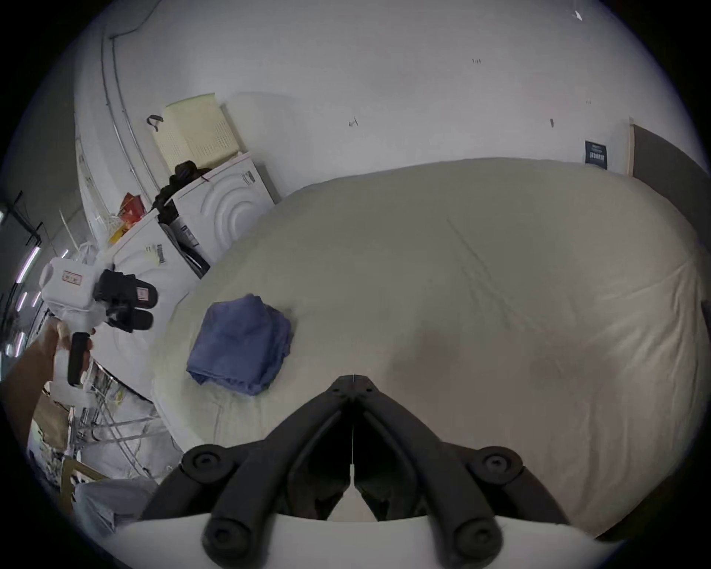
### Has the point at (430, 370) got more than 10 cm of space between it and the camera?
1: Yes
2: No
1: Yes

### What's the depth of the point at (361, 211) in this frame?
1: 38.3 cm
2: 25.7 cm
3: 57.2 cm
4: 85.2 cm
3: 57.2 cm

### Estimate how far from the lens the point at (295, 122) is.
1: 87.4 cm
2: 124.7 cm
1: 87.4 cm

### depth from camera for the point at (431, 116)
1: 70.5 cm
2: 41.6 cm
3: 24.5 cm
1: 70.5 cm

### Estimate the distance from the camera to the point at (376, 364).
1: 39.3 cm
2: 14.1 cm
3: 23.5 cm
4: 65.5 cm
3: 23.5 cm

